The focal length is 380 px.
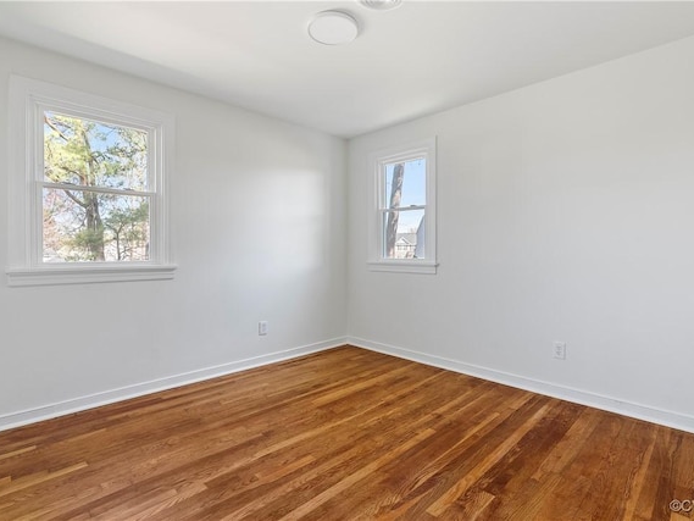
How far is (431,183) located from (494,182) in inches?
25.4

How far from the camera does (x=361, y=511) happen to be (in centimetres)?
165

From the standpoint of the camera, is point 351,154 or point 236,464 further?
point 351,154

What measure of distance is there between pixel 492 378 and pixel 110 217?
3.37 metres

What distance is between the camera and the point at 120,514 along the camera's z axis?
5.39 feet

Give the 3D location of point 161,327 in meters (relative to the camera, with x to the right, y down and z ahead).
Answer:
(-1.51, 0.55, 3.11)

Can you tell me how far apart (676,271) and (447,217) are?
5.75 ft

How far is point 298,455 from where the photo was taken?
210cm

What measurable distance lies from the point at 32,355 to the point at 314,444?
197 cm

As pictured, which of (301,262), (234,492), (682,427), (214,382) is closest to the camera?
(234,492)

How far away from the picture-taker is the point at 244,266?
3.63 m

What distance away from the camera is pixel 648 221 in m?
2.47

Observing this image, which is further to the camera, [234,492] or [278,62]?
[278,62]

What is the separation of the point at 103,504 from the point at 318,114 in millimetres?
3323

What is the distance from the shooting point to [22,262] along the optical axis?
2.49 metres

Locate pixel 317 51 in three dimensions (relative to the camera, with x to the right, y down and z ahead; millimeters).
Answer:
(-195, -1401, 2535)

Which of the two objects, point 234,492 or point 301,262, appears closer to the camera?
point 234,492

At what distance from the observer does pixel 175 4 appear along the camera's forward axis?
2077 millimetres

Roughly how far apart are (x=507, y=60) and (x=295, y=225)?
2432mm

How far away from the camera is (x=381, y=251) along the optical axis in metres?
4.29

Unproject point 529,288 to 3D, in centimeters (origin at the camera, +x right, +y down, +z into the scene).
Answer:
(150, 23, 305)

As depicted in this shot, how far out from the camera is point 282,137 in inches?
154

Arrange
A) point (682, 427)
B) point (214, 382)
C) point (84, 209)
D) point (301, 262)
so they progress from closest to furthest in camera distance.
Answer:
1. point (682, 427)
2. point (84, 209)
3. point (214, 382)
4. point (301, 262)
